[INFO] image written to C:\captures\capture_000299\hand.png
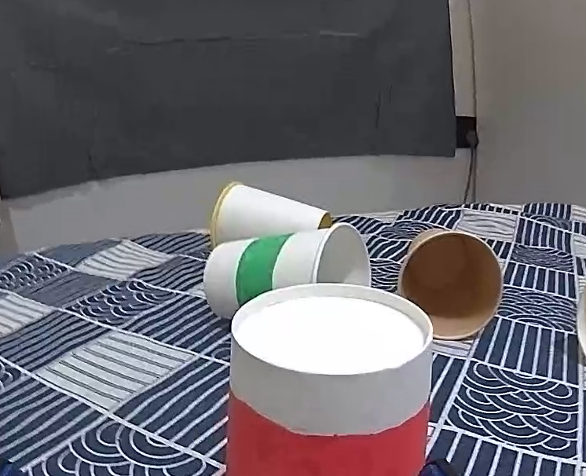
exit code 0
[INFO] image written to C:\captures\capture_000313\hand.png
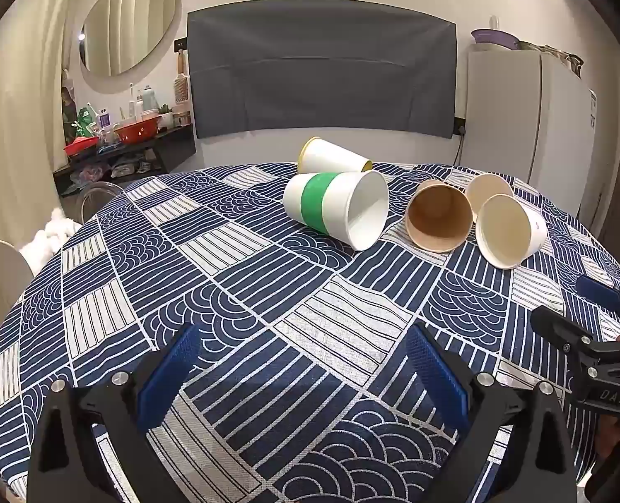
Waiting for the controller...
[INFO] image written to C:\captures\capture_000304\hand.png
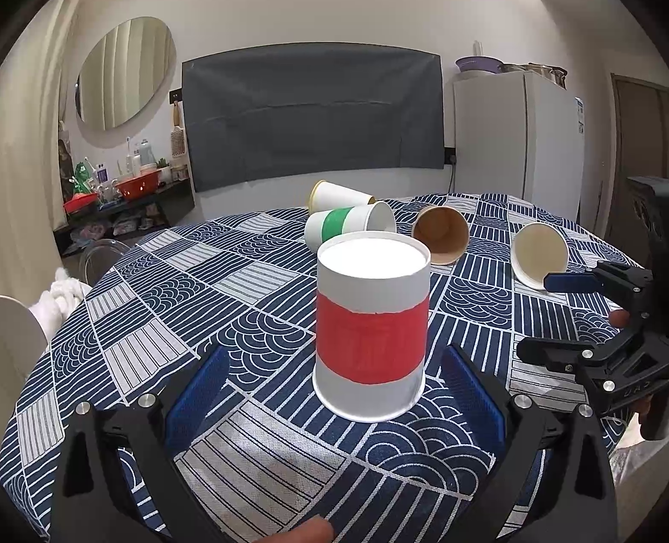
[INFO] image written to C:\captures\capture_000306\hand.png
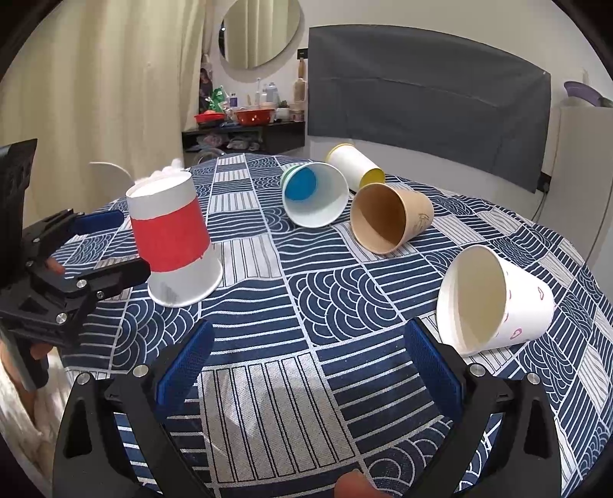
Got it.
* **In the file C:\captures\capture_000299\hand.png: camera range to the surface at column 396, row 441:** 108 millimeters
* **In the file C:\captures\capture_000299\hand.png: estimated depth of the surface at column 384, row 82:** 1172 millimeters
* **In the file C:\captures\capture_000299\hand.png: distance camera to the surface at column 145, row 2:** 974 millimeters
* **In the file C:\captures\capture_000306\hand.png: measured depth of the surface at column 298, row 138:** 1064 millimeters
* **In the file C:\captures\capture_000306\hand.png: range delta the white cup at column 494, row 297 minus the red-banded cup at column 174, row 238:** -35 millimeters
